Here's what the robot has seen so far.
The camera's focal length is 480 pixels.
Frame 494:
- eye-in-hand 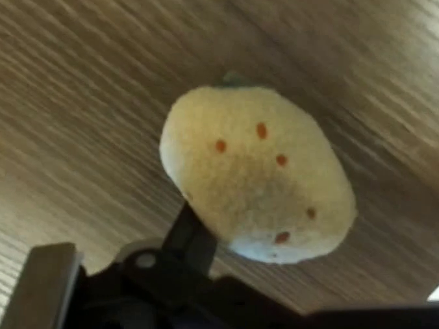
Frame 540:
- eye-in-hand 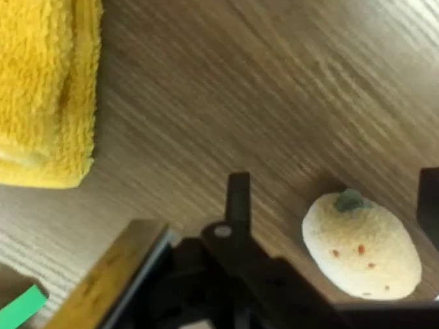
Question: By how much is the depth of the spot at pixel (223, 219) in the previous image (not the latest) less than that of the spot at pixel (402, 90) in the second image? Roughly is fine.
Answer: 69 millimetres

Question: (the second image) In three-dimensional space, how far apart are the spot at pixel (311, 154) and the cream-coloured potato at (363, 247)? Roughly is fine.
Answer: 46 millimetres

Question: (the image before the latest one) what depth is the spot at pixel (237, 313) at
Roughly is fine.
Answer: 88 millimetres

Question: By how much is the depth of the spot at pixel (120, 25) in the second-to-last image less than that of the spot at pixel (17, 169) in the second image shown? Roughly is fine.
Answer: 59 millimetres

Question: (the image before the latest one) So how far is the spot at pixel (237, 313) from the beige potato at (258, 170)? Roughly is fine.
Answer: 45 millimetres

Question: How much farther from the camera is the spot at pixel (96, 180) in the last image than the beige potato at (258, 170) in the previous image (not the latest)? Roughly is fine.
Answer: 93 millimetres

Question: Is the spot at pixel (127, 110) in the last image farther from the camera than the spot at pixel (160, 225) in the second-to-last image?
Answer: yes

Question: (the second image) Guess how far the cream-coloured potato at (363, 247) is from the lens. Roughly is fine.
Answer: 194 millimetres

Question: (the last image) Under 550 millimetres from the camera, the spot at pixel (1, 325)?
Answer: yes

